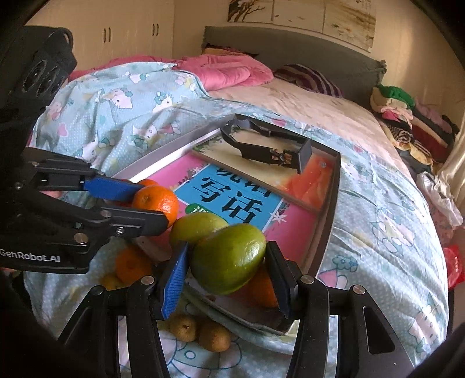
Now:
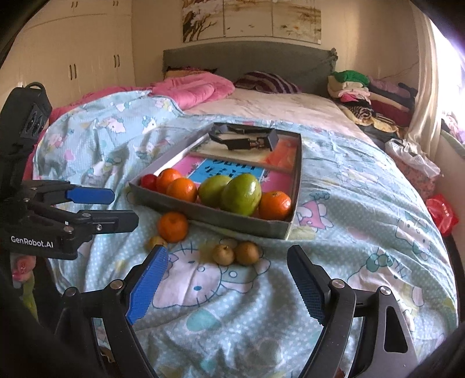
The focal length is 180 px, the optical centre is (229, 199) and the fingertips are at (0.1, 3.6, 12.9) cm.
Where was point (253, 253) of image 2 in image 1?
[221, 346]
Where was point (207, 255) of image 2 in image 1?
[165, 322]
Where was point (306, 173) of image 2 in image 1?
[336, 216]
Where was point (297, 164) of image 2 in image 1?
[328, 200]
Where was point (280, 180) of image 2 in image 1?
[300, 222]
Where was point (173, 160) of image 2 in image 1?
[166, 159]
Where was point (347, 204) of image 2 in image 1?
[374, 284]
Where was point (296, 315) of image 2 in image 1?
out of view
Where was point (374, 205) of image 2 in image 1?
[402, 287]
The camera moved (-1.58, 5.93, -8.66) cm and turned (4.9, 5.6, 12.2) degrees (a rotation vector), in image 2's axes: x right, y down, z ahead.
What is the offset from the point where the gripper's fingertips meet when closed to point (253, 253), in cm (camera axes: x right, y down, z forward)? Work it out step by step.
Same point in image 1: (221, 346)
Lens distortion: too large to triangulate
Estimated depth ≈ 17.7 cm
Right of the camera ≈ 2.5 cm
Down from the camera ≈ 5.6 cm
From the fingertips = (right, down, depth) - fingertips = (2.5, 5.6, 17.7) - (0.1, 3.6, 12.9) = (2.4, 2.0, 4.8) cm
Is that point where the fingertips would close? no
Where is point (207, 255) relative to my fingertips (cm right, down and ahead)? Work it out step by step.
Same point in image 1: (165, 322)
Lens distortion: too large to triangulate
Estimated depth ≈ 19.1 cm
Right of the camera ≈ -2.4 cm
Down from the camera ≈ 6.3 cm
From the fingertips = (right, down, depth) - fingertips = (-2.4, 6.3, 19.1) - (0.1, 3.6, 12.9) = (-2.5, 2.7, 6.2) cm
Is that point where the fingertips would close? no
